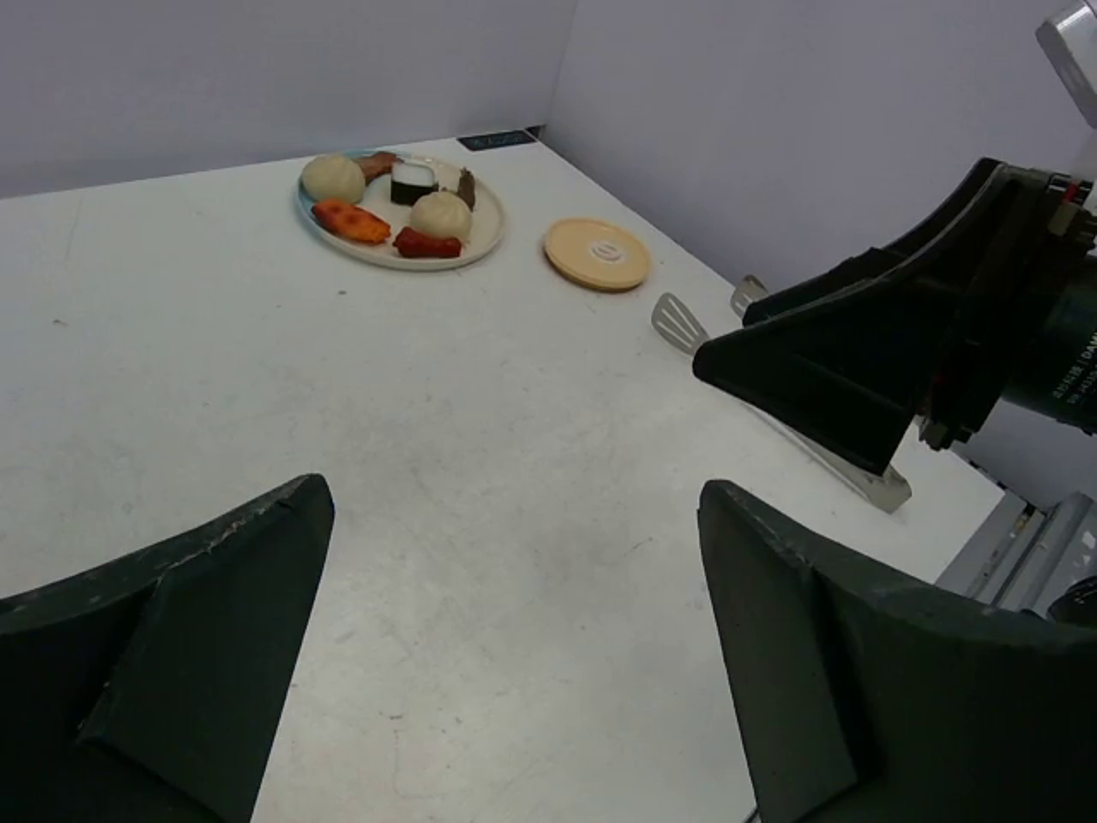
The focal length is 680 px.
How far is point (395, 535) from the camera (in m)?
0.429
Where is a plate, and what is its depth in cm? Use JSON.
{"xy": [489, 218], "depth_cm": 71.0}
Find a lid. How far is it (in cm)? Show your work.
Position in the image: (600, 256)
Edge pixels: (545, 238), (647, 272)
Size in pixels = √((647 − 545)² + (272 − 238)²) = 108 px
Actual size ≈ 11.1 cm
Depth = focal length × actual size ÷ size in pixels = 680 × 11.1 ÷ 108 = 69.9 cm
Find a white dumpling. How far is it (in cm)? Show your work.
Position in the image: (439, 215)
Edge pixels: (411, 210), (472, 219)
Size in pixels = √((472 − 411)² + (219 − 210)²) = 62 px
Actual size ≈ 5.8 cm
Depth = focal length × actual size ÷ size in pixels = 680 × 5.8 ÷ 62 = 63.6 cm
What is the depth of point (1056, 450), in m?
0.616
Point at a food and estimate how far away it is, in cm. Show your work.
Position in the image: (333, 175)
Edge pixels: (302, 178), (364, 178)
Size in pixels = 364 − 302 = 62 px
Actual size ≈ 5.7 cm
Depth = focal length × actual size ÷ size in pixels = 680 × 5.7 ÷ 62 = 62.5 cm
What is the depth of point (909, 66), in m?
0.590
